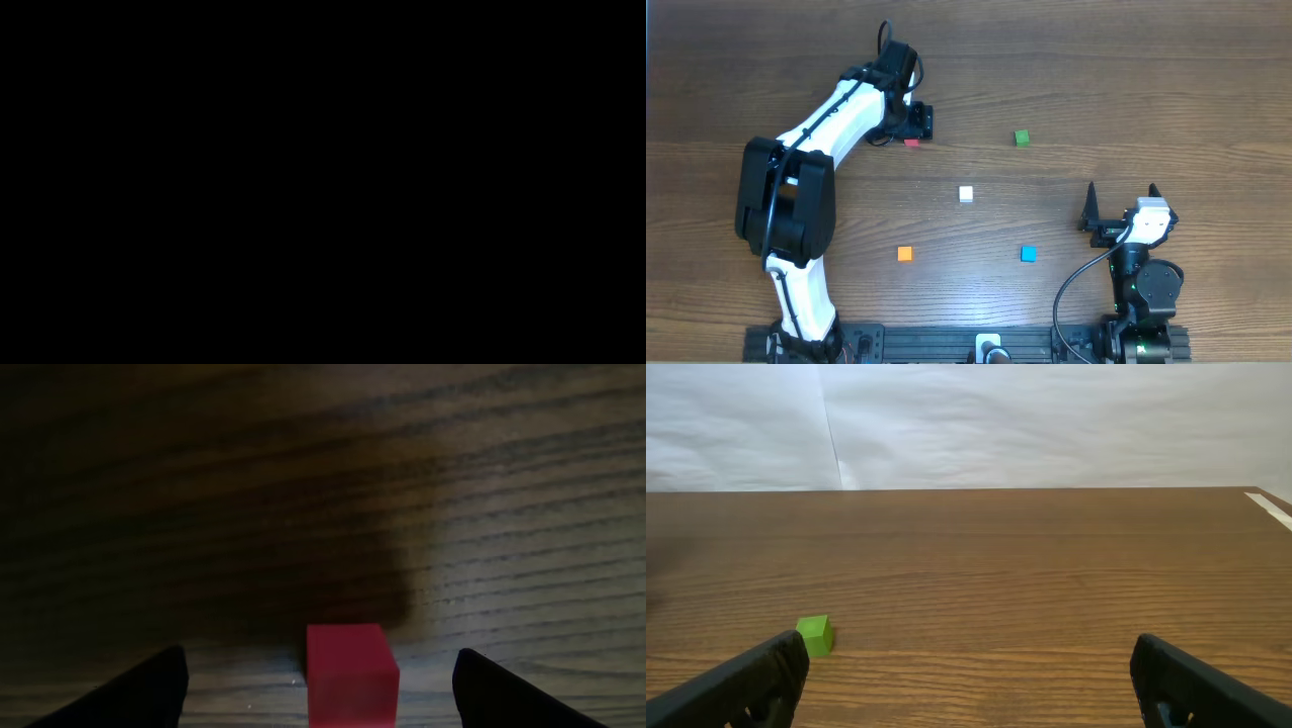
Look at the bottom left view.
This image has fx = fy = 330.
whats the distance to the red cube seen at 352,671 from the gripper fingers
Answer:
13 millimeters.
